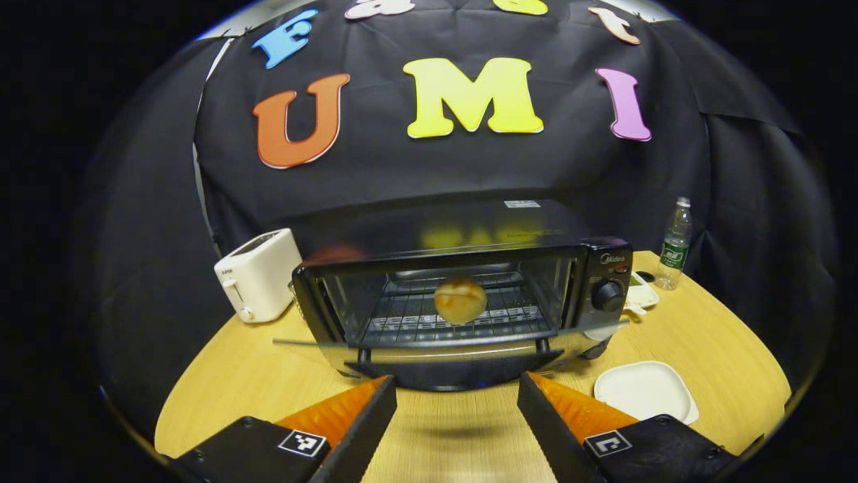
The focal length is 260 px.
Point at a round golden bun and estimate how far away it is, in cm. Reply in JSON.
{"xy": [460, 300], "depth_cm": 32.5}
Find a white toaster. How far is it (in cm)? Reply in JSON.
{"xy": [257, 274], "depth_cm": 38.9}
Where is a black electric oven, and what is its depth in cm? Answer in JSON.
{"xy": [607, 262], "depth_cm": 21.5}
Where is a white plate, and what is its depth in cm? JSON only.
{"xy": [645, 390], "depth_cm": 24.2}
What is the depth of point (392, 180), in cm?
56.7
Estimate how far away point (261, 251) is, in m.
0.400
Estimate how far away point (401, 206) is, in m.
0.592
